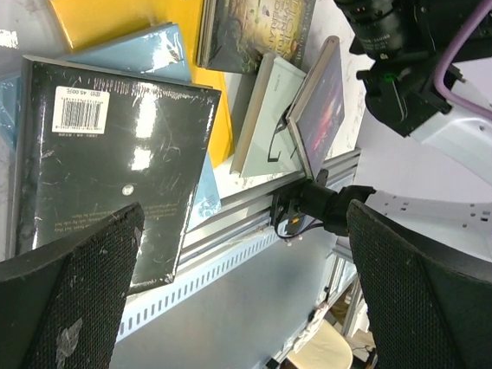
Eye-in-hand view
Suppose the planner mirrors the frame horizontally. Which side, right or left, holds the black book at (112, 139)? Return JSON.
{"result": "right"}

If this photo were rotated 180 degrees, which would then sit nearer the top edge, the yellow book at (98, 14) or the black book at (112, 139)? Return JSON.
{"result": "the black book"}

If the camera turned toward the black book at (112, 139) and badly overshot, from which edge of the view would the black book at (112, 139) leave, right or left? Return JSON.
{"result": "right"}

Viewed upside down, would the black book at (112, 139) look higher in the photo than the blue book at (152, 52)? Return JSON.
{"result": "yes"}

